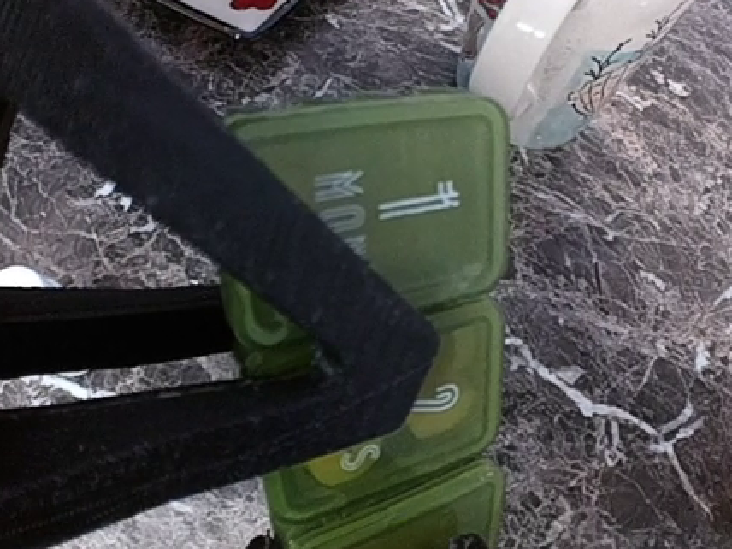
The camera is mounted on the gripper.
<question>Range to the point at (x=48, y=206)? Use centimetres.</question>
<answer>25.2 cm</answer>
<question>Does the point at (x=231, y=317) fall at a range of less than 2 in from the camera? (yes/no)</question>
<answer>No</answer>
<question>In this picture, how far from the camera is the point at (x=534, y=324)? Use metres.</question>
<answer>0.254 m</answer>
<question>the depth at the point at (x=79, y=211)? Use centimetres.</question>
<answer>25.2 cm</answer>
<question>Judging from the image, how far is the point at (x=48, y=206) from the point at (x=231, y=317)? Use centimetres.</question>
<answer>23.2 cm</answer>
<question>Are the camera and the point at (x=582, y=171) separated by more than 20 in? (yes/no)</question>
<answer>No</answer>
